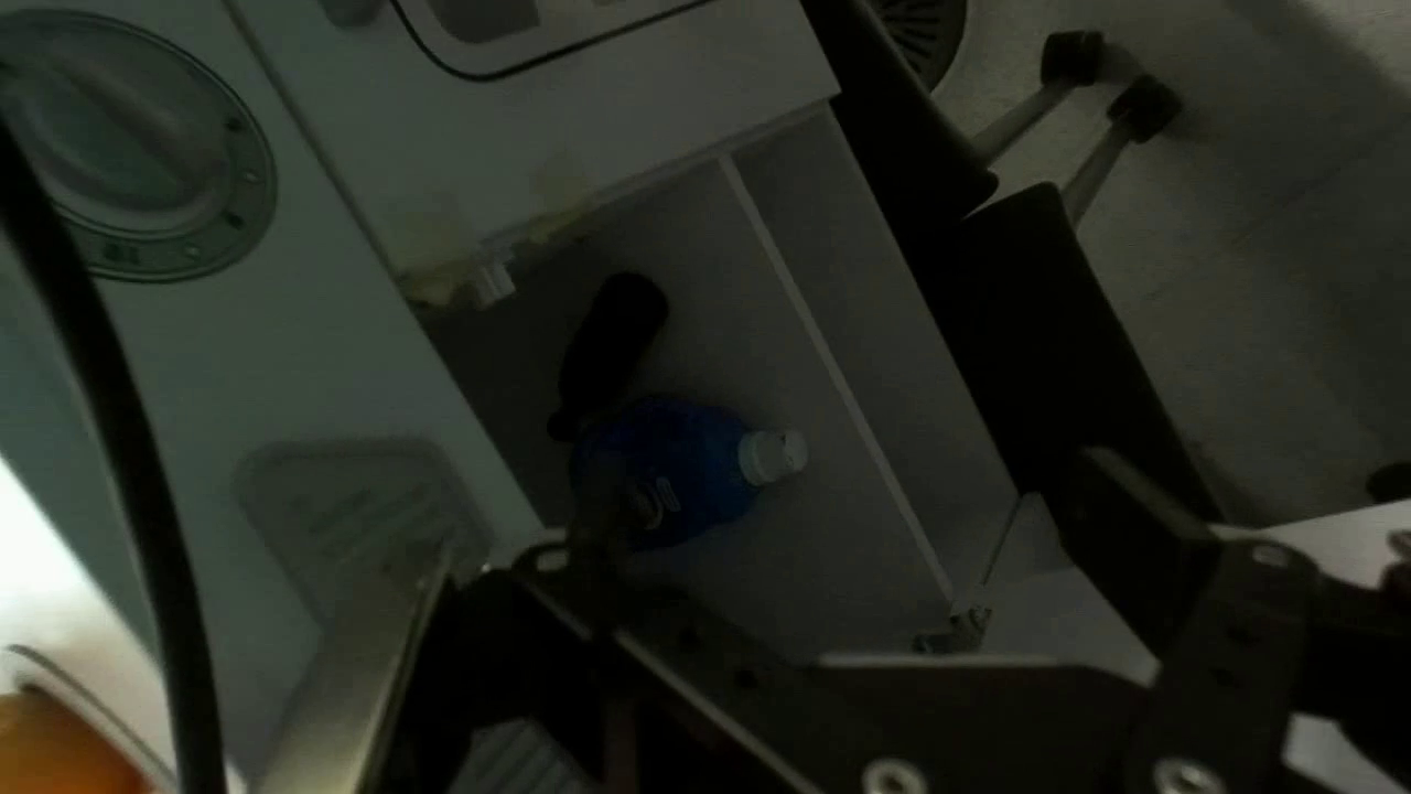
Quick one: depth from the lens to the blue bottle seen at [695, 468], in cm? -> 38.7 cm
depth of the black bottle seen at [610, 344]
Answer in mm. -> 408 mm
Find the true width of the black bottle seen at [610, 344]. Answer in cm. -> 3.8 cm
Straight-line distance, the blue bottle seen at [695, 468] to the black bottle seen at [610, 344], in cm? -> 7.7 cm
